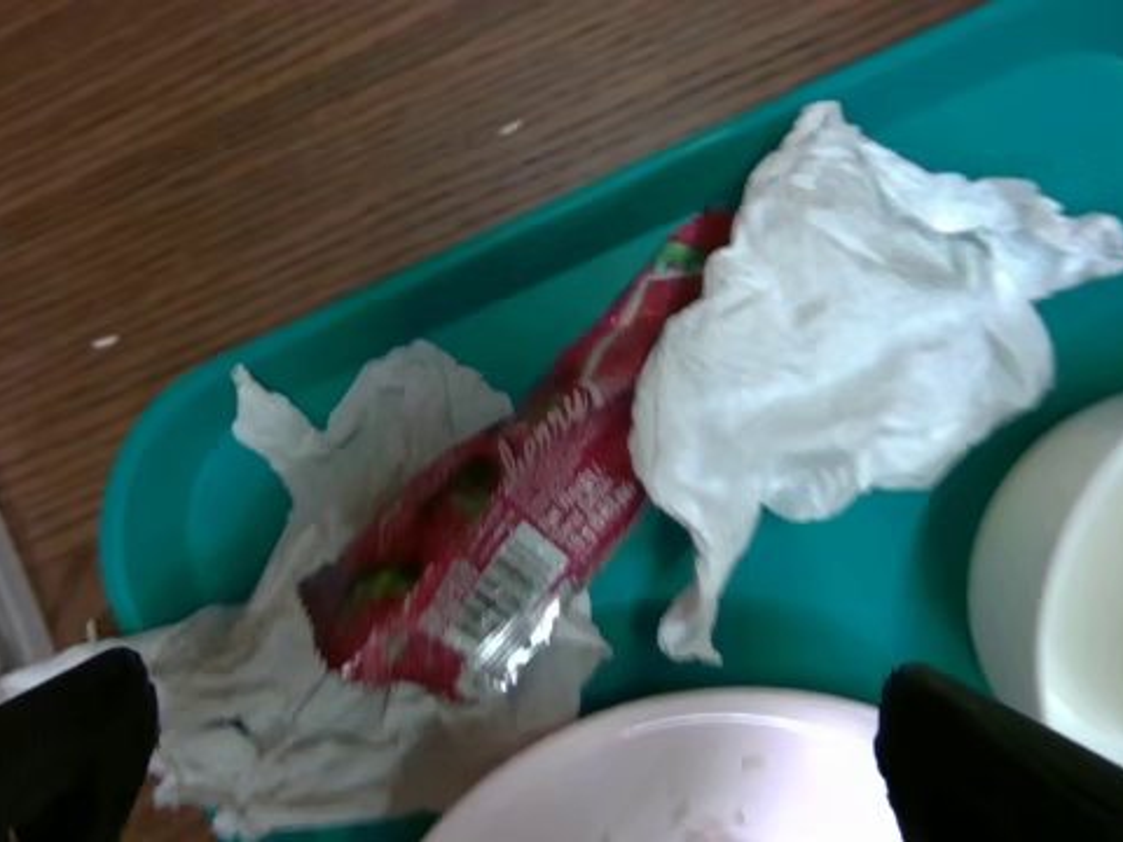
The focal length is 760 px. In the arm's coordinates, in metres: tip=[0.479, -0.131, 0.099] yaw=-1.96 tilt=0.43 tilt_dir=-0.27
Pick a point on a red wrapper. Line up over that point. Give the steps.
Red wrapper: pixel (515, 536)
Where the gripper would land: (528, 588)
Offset right in the image ≈ -0.002 m
Offset up in the image ≈ 0.010 m
Image right, in the arm's axes = (cos(yaw), sin(yaw)) = (cos(-1.96), sin(-1.96)) = (-0.379, -0.925)
Image up, in the arm's axes = (-sin(yaw), cos(yaw)) = (0.925, -0.379)
Move = offset right * image right + offset up * image up = -0.002 * (-0.379, -0.925) + 0.010 * (0.925, -0.379) = (0.010, -0.002) m
Goal = tip + move = (0.479, -0.131) + (0.010, -0.002) = (0.489, -0.133) m
Distance to move = sqrt(0.010^2 + (-0.002)^2) = 0.010 m
Lined up before the move (within 0.02 m)? 0.010 < 0.02, so yes
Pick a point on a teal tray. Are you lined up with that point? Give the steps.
Teal tray: pixel (1079, 94)
Where the gripper would land: (528, 588)
Offset right in the image ≈ 0.130 m
Offset up in the image ≈ 0.113 m
Image right, in the arm's axes = (cos(yaw), sin(yaw)) = (cos(-1.96), sin(-1.96)) = (-0.379, -0.925)
Image up, in the arm's axes = (-sin(yaw), cos(yaw)) = (0.925, -0.379)
Move = offset right * image right + offset up * image up = 0.130 * (-0.379, -0.925) + 0.113 * (0.925, -0.379) = (0.055, -0.163) m
Goal = tip + move = (0.479, -0.131) + (0.055, -0.163) = (0.534, -0.294) m
Distance to move = sqrt(0.055^2 + (-0.163)^2) = 0.172 m
Lined up (within 0.02 m)? 0.172 >= 0.02, so no
